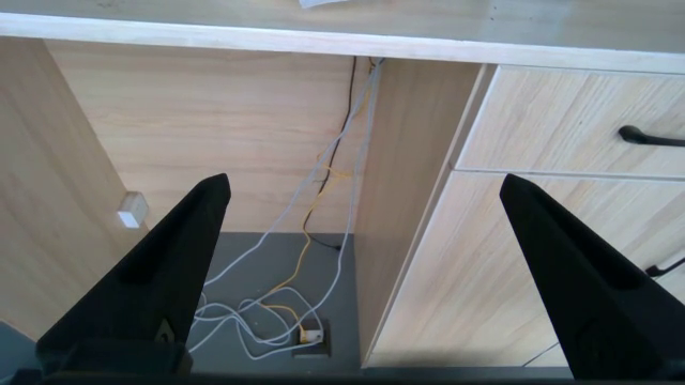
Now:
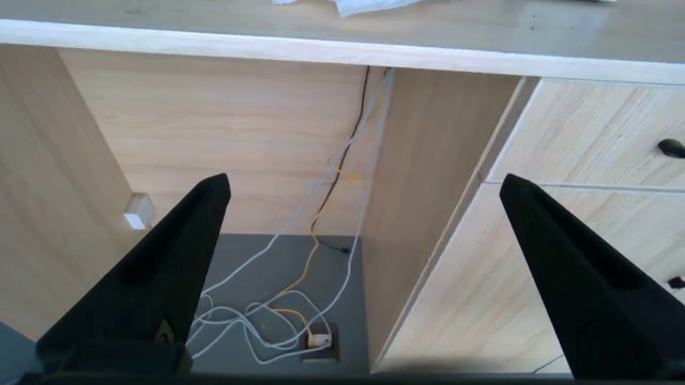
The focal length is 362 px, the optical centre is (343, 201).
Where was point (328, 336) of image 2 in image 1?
[319, 332]
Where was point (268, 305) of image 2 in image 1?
[260, 301]
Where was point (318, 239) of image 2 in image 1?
[310, 236]
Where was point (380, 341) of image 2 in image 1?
[369, 336]
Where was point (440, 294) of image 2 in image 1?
[422, 285]
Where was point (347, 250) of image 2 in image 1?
[339, 247]
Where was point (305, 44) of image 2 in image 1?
[268, 33]
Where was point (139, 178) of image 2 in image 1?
[133, 176]
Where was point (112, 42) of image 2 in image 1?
[83, 32]
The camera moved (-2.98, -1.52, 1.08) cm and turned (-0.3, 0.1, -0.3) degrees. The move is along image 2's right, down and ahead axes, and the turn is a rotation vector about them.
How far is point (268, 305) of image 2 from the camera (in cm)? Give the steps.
Same point in image 1: (260, 301)
Lens distortion: small
Without the rotation = (260, 301) rotated by (0.3, -0.1, 0.3) degrees = (259, 299)
Shift in x = 259 - 268 = -9 px, too small to triangulate
Depth ~ 120.0 cm
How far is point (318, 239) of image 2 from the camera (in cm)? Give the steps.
Same point in image 1: (310, 236)
Lens distortion: small
Without the rotation = (310, 236) rotated by (0.3, -0.1, 0.3) degrees = (309, 234)
Shift in x = 309 - 318 = -9 px, too small to triangulate
Depth ~ 136.1 cm
